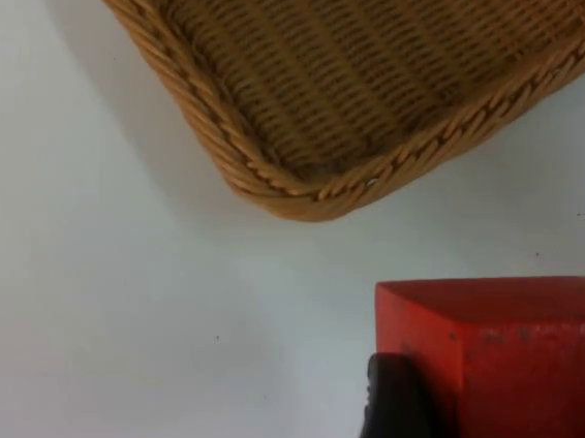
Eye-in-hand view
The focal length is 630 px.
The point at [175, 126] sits 12.7 inches from the camera.
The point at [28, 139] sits 12.4 inches from the camera.
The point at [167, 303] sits 11.5 inches from the camera.
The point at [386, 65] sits 12.9 inches from the camera.
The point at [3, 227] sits 11.8 inches from the camera.
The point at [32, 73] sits 12.9 inches from the camera.
